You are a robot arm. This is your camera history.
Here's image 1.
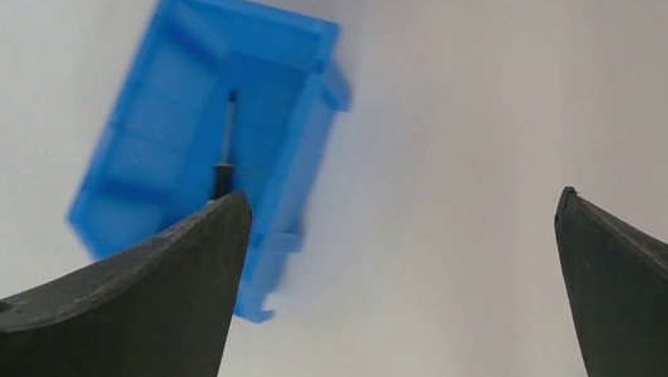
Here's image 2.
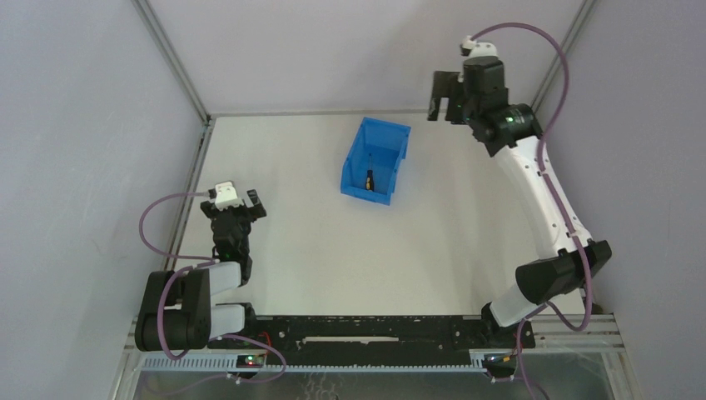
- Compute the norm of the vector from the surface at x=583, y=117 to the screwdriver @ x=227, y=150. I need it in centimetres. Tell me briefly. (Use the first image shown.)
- Somewhere around 33.4cm.
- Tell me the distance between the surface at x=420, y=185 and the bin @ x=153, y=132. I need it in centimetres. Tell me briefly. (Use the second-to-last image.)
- About 23.6cm, straight-line.
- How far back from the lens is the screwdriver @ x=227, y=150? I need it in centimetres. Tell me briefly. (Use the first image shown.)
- It's 53.0cm away.
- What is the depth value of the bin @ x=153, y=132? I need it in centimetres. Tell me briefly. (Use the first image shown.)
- Roughly 48.2cm from the viewpoint.
